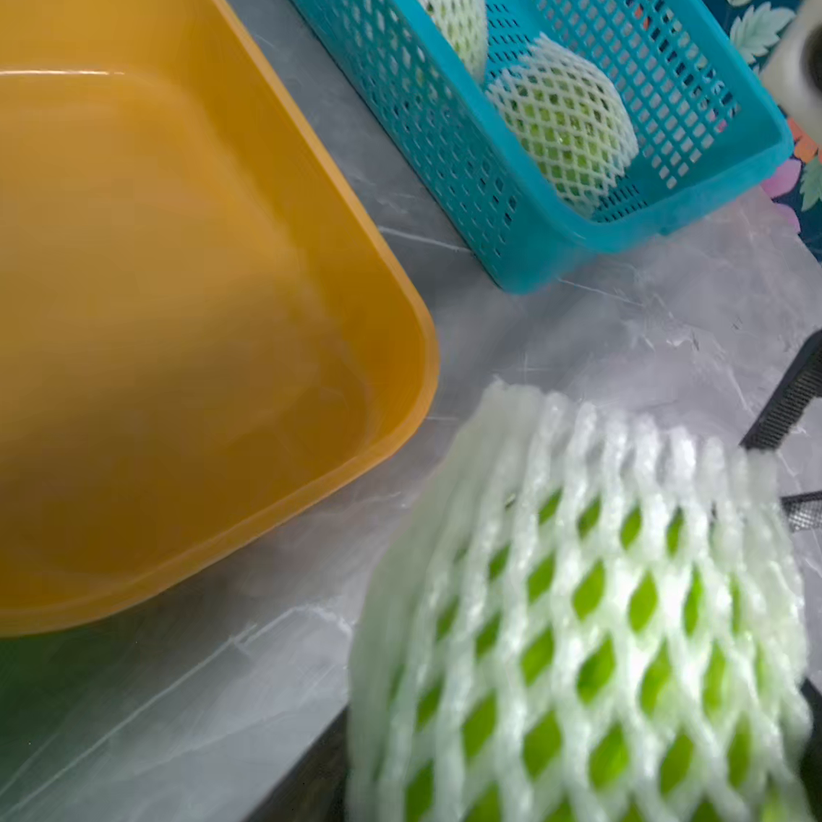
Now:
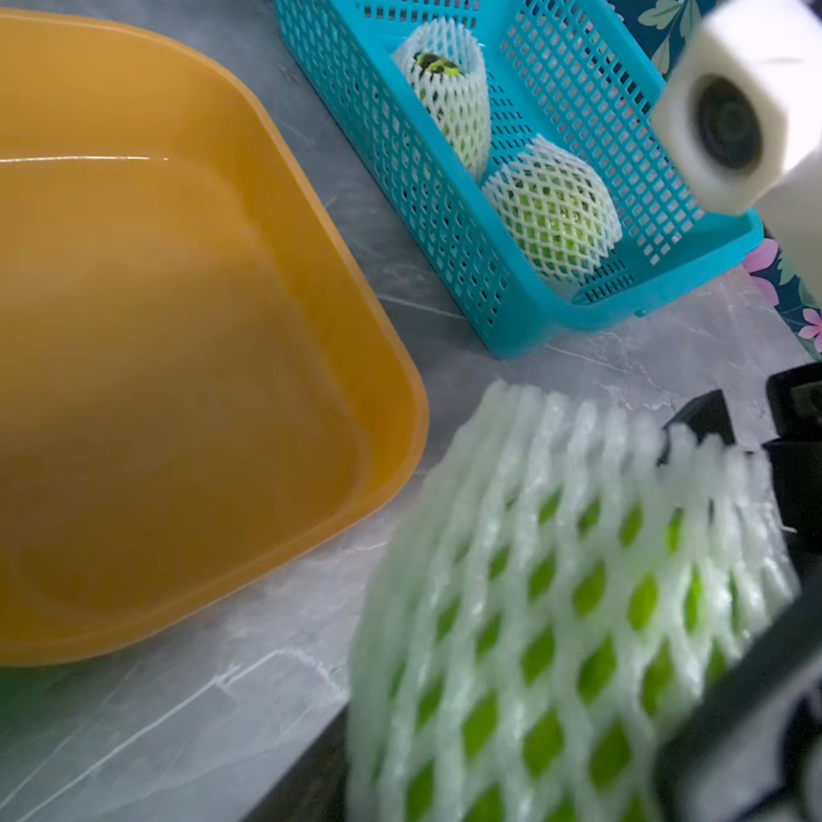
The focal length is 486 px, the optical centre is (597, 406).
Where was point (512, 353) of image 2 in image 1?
[524, 286]
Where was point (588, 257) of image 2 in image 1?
[603, 175]
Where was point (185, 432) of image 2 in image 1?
[174, 381]
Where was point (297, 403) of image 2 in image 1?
[294, 347]
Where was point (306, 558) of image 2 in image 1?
[318, 511]
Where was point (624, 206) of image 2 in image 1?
[637, 122]
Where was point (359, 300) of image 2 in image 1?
[353, 225]
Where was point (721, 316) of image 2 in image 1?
[742, 245]
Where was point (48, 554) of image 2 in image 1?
[36, 516]
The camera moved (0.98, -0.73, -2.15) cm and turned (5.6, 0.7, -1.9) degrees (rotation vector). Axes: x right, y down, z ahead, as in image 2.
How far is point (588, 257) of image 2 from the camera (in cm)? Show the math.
Match in image 1: (603, 175)
Lens distortion: small, but non-square pixels can throw off triangulation
Estimated depth ≈ 33.5 cm
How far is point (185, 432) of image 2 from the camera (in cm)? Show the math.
Match in image 1: (174, 381)
Lens distortion: small
Without the rotation = (174, 381) rotated by (-5.6, -0.7, 1.9) degrees = (164, 414)
Disparity in x = 164 - 185 = -21 px
Pixels from centre = 164 - 597 = -433 px
Depth = (focal length * move right - pixels from centre * move ahead) / disparity = (486 * 0.98 - (-433) * (-2.15)) / (-21) = (476.28 - 930.95) / (-21) = -454.67 / (-21) = 21.7 cm
